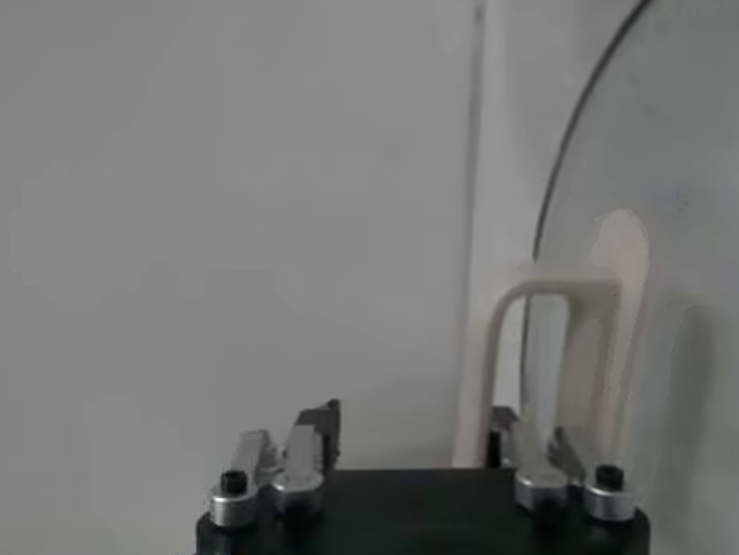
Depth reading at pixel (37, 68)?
44.0 cm

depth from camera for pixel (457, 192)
49.1 cm

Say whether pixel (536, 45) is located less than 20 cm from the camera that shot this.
No

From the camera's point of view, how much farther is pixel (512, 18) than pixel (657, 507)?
17.0 cm

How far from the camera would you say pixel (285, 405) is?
53.7 cm

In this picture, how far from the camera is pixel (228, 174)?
47.4 cm

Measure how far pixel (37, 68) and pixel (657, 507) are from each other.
49.9 cm

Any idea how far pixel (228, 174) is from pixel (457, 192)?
19.5 cm

